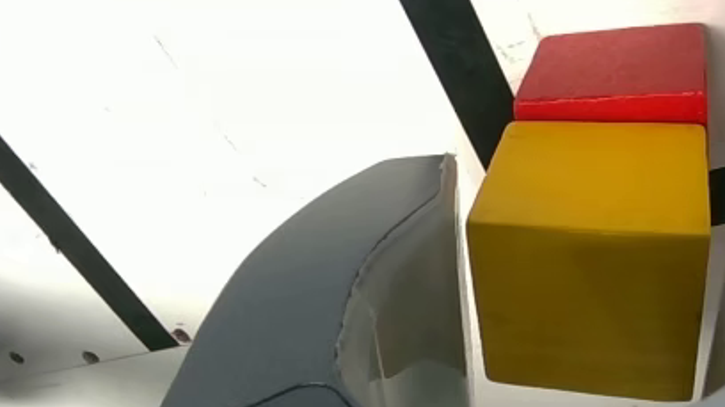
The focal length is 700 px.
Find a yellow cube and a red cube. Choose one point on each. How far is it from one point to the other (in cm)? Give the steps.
Yellow cube: at (590, 221), depth ≈ 11.5 cm
Red cube: at (635, 73), depth ≈ 14.9 cm
Offset in the image plane ≈ 3.6 cm
Depth offset = 14.9 - 11.5 = 3.4 cm
Straight-line distance = sqrt(offset in the image plane^2 + depth offset^2) = sqrt(3.6^2 + 3.4^2) = 5.0 cm
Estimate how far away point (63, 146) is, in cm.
25.0
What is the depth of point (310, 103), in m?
0.21
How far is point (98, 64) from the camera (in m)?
0.22
